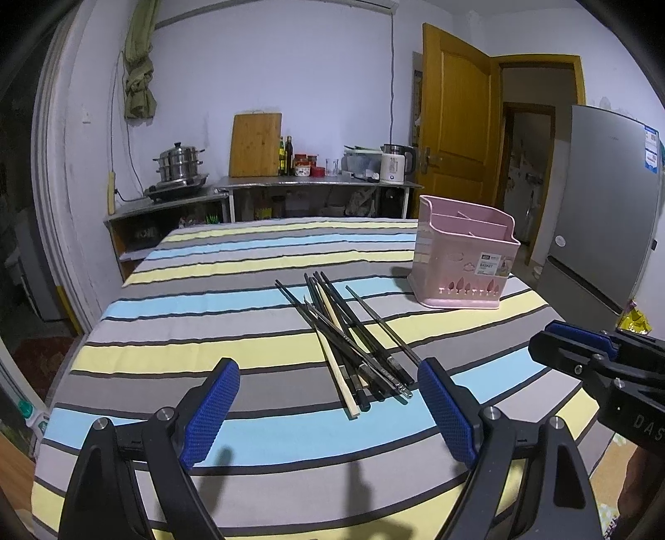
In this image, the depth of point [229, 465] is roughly 5.9 in.
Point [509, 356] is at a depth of 9.8 in.
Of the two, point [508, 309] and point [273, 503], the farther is point [508, 309].
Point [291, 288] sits 14.6 in from the camera.
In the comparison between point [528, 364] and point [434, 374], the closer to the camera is point [434, 374].
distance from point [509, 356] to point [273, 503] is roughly 11.6 in
